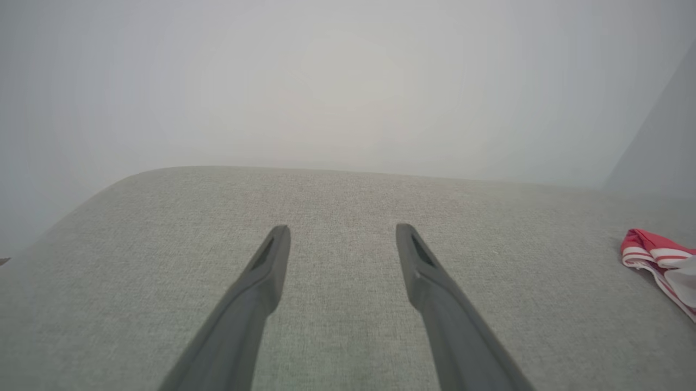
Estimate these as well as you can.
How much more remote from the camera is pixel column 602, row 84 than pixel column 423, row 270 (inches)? ~17.7 in
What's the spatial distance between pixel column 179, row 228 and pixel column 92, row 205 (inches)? ~5.9 in
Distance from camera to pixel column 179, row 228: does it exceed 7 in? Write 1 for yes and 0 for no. 1
